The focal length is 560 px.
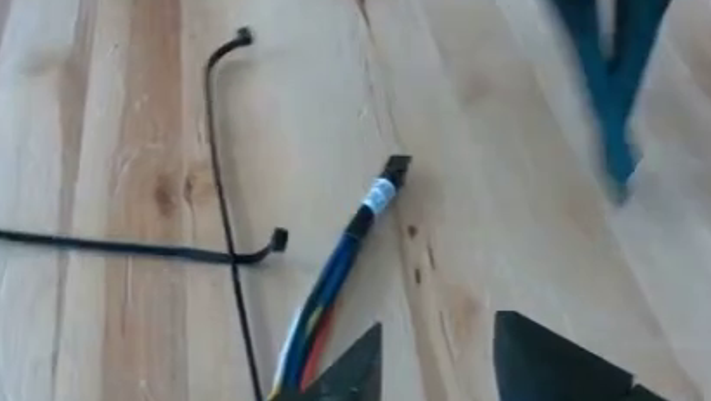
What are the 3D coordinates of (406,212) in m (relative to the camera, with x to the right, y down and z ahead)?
(0.022, 0.005, 0.239)

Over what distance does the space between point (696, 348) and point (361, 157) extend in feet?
0.517

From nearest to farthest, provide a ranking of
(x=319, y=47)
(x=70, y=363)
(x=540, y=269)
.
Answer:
(x=70, y=363), (x=540, y=269), (x=319, y=47)

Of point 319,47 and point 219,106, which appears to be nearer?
point 219,106

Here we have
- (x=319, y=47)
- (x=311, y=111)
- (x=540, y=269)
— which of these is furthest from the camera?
(x=319, y=47)

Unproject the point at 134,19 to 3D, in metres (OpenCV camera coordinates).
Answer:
(-0.117, -0.095, 0.311)

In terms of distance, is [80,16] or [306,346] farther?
[80,16]

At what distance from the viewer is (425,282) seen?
0.219 m

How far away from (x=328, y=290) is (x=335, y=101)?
0.103 m

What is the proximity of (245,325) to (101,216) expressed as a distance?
0.079m

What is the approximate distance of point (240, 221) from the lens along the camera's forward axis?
23.4 centimetres

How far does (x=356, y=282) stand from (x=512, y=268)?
0.064 metres

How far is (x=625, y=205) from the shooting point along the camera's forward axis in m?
0.244

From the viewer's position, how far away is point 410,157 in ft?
0.827

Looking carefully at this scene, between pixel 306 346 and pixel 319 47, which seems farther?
pixel 319 47

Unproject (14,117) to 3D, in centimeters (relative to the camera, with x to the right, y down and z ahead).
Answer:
(-15.4, -3.7, 26.6)

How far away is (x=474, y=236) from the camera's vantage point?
9.13 inches

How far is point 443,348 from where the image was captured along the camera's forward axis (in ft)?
0.664

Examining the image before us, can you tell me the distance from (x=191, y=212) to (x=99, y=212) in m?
0.037

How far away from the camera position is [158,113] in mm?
270

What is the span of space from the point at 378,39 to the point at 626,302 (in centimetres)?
18.3

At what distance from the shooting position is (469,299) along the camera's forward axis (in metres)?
0.214

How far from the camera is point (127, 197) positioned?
0.240 m
